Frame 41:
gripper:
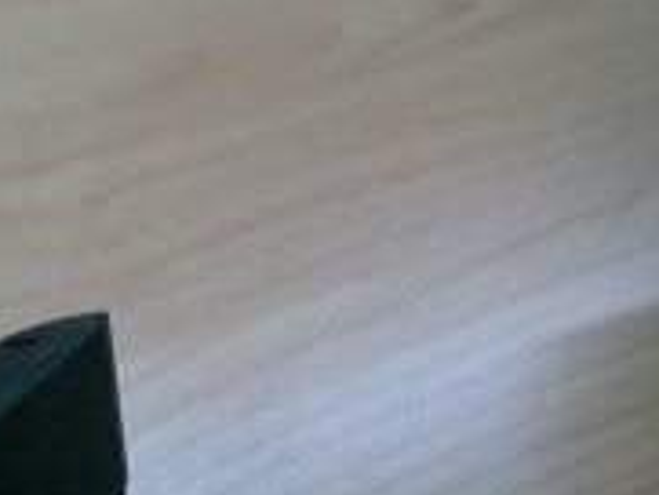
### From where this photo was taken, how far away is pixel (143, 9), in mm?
252mm.

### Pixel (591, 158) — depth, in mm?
220mm.

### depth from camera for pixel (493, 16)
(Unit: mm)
259mm.

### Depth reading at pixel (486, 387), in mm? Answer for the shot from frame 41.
172mm.

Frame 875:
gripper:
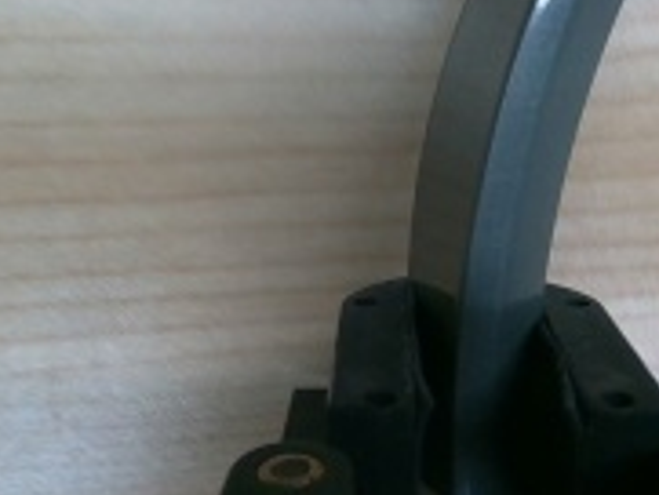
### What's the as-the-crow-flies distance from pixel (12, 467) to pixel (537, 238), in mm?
84mm.

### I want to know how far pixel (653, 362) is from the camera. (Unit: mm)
128mm.

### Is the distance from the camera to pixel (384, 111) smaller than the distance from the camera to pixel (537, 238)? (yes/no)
No.

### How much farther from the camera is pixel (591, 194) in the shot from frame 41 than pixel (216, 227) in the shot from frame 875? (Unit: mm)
92mm.

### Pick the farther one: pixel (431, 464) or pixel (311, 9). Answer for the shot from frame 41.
Pixel (311, 9).

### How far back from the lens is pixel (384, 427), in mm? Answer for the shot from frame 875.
75mm.

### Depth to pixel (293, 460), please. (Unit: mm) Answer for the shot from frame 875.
73mm.

